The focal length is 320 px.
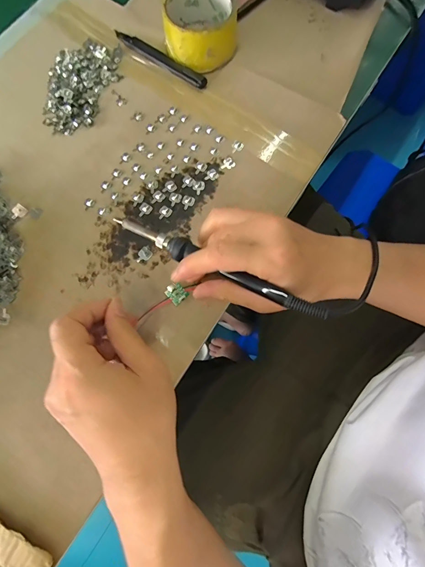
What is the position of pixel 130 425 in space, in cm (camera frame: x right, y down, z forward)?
(-5.3, 9.1, 20.3)

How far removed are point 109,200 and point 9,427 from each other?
0.238 metres

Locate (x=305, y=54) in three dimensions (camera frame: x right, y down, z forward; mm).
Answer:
(116, -285, 394)

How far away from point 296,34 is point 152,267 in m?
0.354

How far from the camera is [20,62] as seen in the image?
0.393 meters

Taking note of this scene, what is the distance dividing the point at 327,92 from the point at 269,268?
262 millimetres

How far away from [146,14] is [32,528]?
0.571m

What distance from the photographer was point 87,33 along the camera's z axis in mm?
403

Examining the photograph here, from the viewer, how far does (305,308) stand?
0.246 metres

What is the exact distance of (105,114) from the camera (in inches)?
14.59

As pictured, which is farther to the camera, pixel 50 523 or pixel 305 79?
pixel 305 79

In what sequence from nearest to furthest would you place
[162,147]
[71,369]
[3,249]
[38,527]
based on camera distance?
1. [71,369]
2. [38,527]
3. [3,249]
4. [162,147]

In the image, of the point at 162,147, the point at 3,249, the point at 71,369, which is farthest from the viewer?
the point at 162,147

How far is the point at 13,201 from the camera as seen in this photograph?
0.342 meters

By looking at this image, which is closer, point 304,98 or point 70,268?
point 70,268

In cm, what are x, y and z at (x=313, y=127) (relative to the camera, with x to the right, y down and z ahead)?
(11.6, -18.0, 36.5)

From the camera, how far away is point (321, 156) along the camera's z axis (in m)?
0.355

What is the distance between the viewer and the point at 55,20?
411 millimetres

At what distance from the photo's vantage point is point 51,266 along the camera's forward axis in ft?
1.066

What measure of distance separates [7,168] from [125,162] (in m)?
0.132

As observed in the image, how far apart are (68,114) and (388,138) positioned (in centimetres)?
138.0

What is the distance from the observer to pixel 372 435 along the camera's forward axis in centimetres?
31.1

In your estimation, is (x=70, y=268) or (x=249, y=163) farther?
(x=249, y=163)
